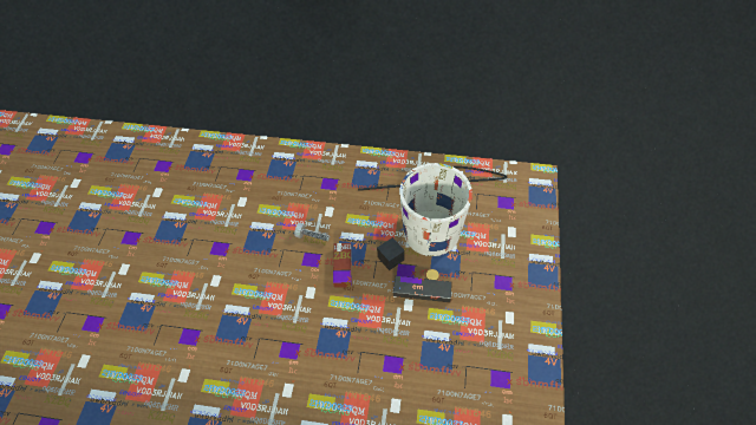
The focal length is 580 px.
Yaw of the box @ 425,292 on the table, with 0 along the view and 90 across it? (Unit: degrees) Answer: Approx. 81°
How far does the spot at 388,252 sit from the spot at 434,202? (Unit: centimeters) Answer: Approx. 12.4 cm
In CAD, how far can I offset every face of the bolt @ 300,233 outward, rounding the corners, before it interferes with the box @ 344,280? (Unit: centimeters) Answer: Approx. 1.3 cm
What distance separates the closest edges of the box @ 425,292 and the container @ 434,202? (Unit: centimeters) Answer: Approx. 4.8 cm
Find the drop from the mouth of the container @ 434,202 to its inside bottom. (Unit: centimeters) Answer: Approx. 11.0 cm
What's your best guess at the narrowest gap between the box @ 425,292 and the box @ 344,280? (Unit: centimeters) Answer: Approx. 6.5 cm
